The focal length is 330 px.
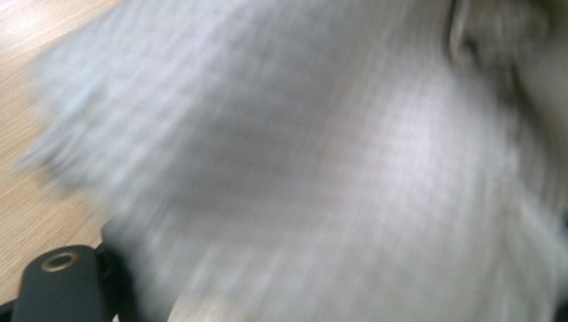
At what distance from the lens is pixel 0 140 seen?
0.21 meters

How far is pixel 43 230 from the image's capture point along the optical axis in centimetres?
17.8

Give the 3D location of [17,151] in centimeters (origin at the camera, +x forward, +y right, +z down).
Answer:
(20.7, -16.5, -0.6)

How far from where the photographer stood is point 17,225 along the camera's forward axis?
0.18 m

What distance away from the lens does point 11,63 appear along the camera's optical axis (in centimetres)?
25.7

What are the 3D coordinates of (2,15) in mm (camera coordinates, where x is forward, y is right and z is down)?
(293, -245, -127)

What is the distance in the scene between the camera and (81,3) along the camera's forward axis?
1.020 feet

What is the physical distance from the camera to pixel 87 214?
0.18 m

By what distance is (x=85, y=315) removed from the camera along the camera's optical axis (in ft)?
0.17

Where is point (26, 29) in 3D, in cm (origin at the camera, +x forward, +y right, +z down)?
(28.3, -21.7, -11.1)

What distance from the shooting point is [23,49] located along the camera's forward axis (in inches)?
10.52

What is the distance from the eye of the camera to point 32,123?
221 mm

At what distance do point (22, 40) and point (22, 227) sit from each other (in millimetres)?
181
